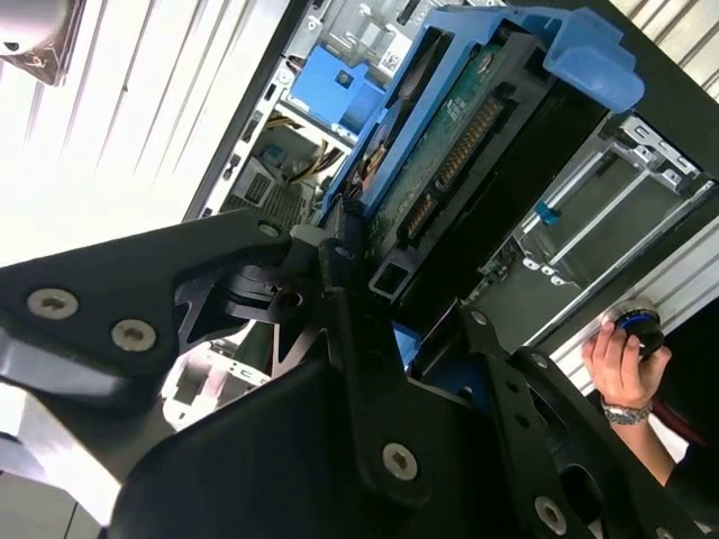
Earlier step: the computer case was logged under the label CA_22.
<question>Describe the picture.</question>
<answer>A black robot gripper is at a hard drive in a blue caddy above an open computer case, while a person's hand holds a dark round object at the right.</answer>
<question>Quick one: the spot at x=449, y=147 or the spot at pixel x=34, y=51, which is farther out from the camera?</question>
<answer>The spot at pixel x=34, y=51.</answer>
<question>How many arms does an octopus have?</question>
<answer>Eight arms.</answer>
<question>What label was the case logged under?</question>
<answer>It was CA_22.</answer>
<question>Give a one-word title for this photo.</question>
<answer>Disassembly</answer>
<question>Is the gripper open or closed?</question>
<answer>The gripper looks closed on the hard drive caddy.</answer>
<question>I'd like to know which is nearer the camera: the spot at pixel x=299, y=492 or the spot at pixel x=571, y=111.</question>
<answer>The spot at pixel x=299, y=492.</answer>
